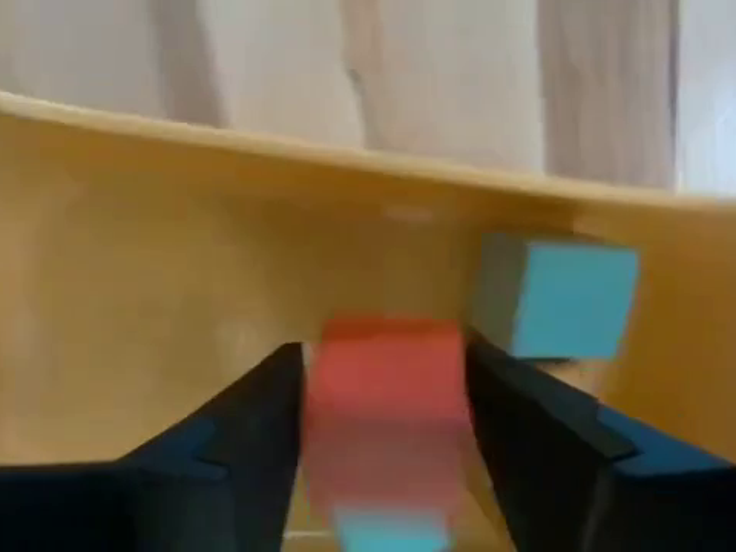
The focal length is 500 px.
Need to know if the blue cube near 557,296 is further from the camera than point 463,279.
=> no
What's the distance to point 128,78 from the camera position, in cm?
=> about 12.4 cm
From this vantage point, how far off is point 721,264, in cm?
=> about 12.8 cm
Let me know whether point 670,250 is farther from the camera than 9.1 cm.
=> yes
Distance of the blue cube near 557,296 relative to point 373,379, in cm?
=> about 5.8 cm
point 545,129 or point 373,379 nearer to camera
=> point 373,379
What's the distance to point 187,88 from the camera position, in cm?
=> about 12.7 cm
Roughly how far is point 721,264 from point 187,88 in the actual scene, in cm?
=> about 14.2 cm
